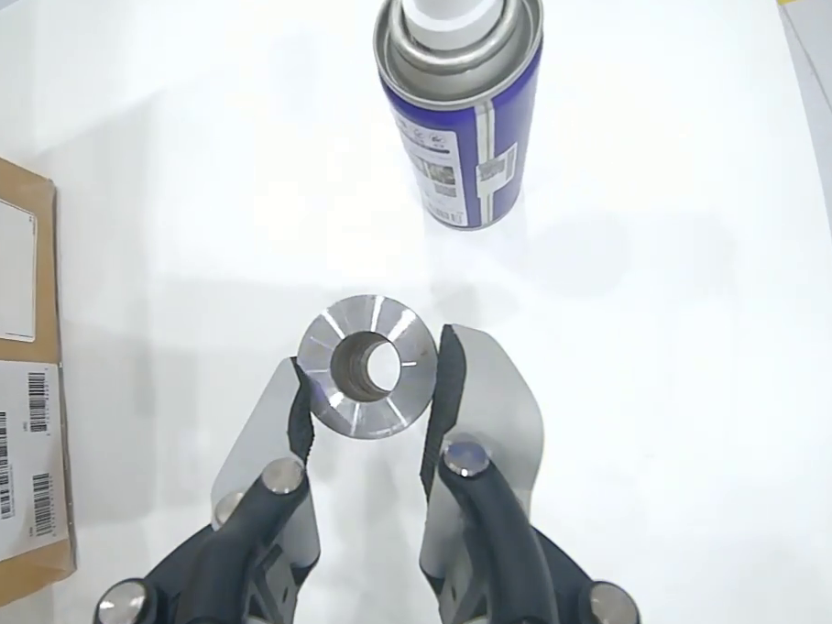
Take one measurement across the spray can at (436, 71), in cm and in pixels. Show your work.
Physical size: about 4.3 cm
Endpoints: (375, 62), (536, 86)
Size in the image = sqrt((536 - 375)^2 + (86 - 62)^2) = 163 px
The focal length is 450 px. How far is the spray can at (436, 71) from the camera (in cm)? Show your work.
Distance from the camera = focal length * physical size / size in the image = 450 * 4.3 / 163 = 11.9 cm
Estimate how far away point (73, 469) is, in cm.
25.2
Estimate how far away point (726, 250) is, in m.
0.175
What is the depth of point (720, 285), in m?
0.175
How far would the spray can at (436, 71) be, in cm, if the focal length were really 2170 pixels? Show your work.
Distance from the camera = focal length * physical size / size in the image = 2170 * 4.3 / 163 = 57.2 cm
